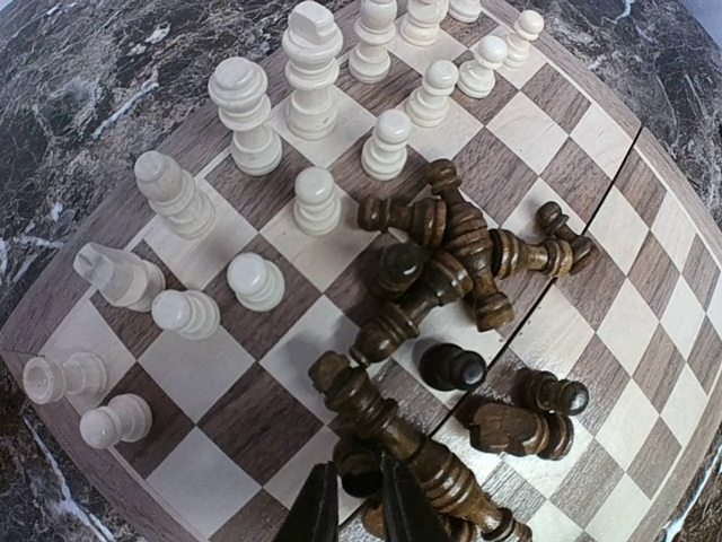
- Which has the larger distance to the camera, the spot at x=170, y=379 or the spot at x=592, y=185?
- The spot at x=592, y=185 lies farther out.
- Say which is nearer to the lens: the spot at x=474, y=431 or the spot at x=521, y=280.
- The spot at x=474, y=431, by the look of it.
- How much is the distance from the spot at x=474, y=431 to the spot at x=521, y=280 in inches?
- The distance is about 2.2 inches.
- From the camera's viewpoint, is the spot at x=533, y=444 closer in than the spot at x=495, y=334? Return a boolean.
- true
- how far away is the spot at x=583, y=463 from the camera in this shot
Report lengths in inches.
- Roughly 4.8 inches from the viewpoint.
